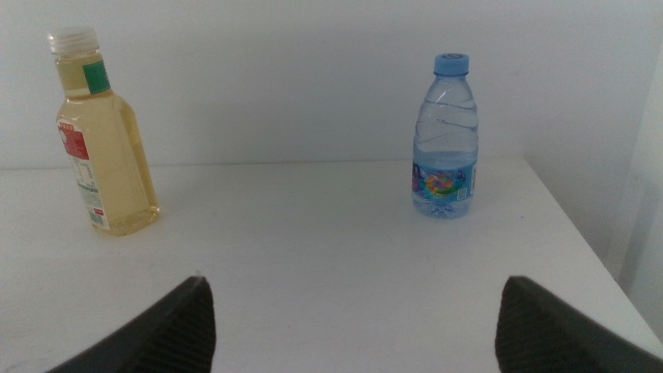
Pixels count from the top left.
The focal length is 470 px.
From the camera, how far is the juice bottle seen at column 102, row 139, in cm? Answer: 45.0 cm
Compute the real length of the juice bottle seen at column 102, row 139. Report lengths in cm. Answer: 20.7 cm
